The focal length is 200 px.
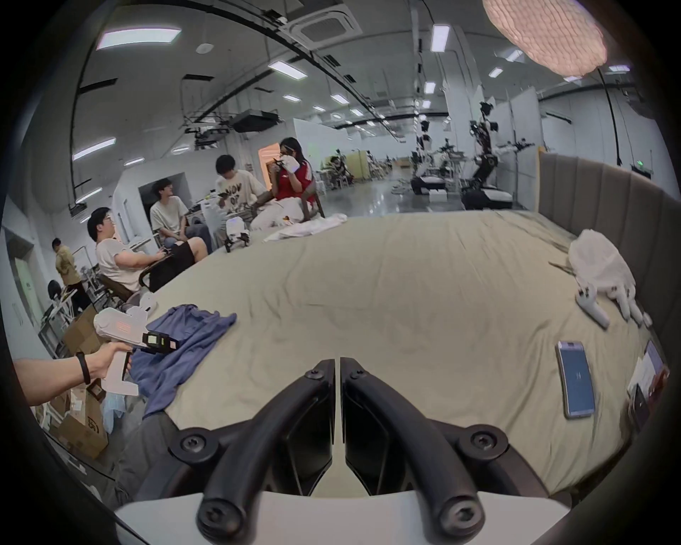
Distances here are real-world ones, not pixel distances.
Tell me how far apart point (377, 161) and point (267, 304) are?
7.304 meters

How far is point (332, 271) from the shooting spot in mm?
595

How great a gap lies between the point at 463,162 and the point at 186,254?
15.328 feet

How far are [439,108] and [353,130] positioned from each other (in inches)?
132.33

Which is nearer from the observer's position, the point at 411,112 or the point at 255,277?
the point at 255,277

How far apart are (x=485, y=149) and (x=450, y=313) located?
8.882ft

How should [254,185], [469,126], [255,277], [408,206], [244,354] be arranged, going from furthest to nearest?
[469,126]
[408,206]
[254,185]
[255,277]
[244,354]

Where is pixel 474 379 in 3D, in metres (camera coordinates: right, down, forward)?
(0.199, 0.159, 0.231)

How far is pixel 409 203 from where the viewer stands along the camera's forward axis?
10.979 feet

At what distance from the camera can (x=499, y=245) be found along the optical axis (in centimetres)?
53.7

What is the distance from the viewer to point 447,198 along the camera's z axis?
119.96 inches

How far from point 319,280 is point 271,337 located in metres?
0.220

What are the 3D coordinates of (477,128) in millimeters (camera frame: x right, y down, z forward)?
(1721, -1812, 1708)

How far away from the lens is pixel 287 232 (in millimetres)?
1058

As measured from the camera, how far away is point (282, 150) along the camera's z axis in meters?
1.572

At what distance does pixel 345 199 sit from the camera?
15.558 ft

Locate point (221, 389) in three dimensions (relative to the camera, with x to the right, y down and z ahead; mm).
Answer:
(-219, 214, 290)

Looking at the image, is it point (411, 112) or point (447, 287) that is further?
point (411, 112)

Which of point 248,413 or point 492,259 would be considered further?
point 492,259

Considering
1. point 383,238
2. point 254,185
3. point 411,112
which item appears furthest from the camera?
point 411,112

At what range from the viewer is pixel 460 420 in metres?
0.187

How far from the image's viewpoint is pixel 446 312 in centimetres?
36.6

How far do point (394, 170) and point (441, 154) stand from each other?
3.226 m
